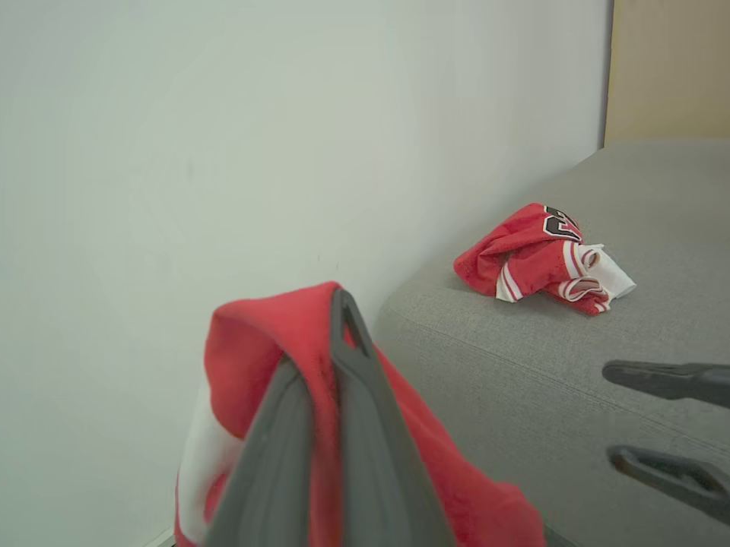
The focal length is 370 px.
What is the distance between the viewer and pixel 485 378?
0.464 m

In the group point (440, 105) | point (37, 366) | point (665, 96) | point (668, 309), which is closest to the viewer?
point (37, 366)

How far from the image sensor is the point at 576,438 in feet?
1.295

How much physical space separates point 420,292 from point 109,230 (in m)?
0.440

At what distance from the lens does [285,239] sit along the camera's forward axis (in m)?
0.593

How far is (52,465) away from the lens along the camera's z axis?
0.410 metres

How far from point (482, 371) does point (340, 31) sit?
21.67 inches

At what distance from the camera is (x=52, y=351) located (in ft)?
1.289

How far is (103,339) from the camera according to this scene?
17.01 inches

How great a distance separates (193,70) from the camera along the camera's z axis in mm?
448

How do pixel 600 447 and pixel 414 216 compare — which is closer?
pixel 600 447

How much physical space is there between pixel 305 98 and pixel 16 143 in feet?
1.247

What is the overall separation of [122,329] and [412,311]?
0.407 m

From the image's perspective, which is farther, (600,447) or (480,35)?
(480,35)

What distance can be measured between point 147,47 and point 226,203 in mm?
206

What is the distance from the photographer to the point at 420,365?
1.746 ft

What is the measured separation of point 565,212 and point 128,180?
29.41 inches

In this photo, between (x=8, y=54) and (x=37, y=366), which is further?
(x=37, y=366)

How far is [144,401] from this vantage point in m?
0.481

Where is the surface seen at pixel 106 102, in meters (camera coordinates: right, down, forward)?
(-0.294, -0.198, 0.390)

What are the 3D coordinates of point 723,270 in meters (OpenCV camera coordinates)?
(0.451, -0.004, 0.482)

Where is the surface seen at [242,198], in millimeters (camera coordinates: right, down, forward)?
(-178, -111, 529)

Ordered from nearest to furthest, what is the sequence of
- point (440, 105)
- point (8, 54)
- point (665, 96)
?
point (8, 54) < point (440, 105) < point (665, 96)
